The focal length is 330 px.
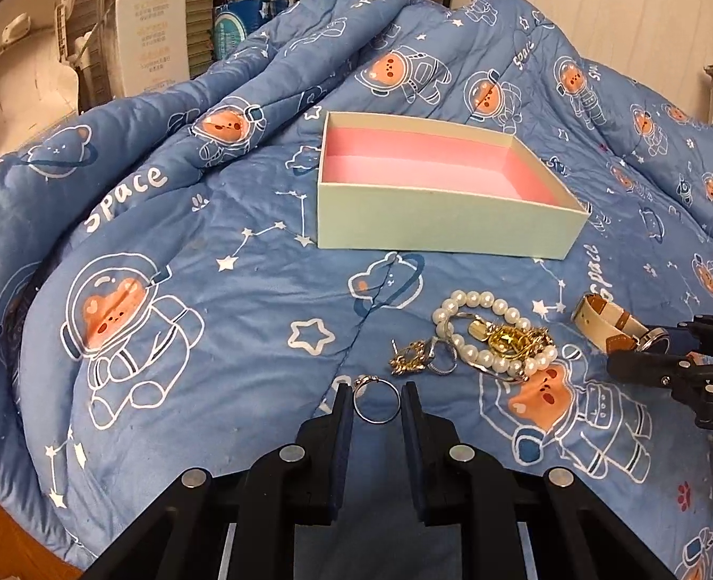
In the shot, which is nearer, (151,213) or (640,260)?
(151,213)

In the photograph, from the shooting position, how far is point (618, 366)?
5.24 inches

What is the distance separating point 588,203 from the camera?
0.306 meters

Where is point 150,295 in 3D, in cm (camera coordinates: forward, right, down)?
(15.7, -11.6, 0.1)

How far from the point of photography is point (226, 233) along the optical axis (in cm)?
20.4

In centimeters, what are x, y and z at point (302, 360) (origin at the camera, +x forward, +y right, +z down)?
(14.9, -2.6, 3.3)

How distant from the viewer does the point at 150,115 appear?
0.657ft

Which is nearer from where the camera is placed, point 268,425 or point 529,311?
point 268,425

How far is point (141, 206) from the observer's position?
0.192 meters

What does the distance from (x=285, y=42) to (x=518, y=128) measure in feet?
1.135

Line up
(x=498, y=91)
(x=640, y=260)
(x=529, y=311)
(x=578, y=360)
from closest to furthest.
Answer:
1. (x=578, y=360)
2. (x=529, y=311)
3. (x=640, y=260)
4. (x=498, y=91)

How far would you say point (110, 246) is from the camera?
0.162m

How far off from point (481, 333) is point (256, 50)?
0.414m

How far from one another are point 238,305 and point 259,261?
3.6 centimetres

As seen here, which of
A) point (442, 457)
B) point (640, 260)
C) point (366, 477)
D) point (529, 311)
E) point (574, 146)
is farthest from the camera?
point (574, 146)

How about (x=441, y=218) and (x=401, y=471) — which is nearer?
(x=401, y=471)

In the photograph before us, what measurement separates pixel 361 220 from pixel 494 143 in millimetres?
207

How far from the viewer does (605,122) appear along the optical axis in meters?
0.381

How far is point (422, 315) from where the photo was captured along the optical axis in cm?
17.9

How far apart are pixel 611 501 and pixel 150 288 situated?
0.271m

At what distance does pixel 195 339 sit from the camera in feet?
0.474

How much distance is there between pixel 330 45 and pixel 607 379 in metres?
0.401

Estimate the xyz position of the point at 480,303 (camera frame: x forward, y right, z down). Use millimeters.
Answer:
(186, 74, 8)
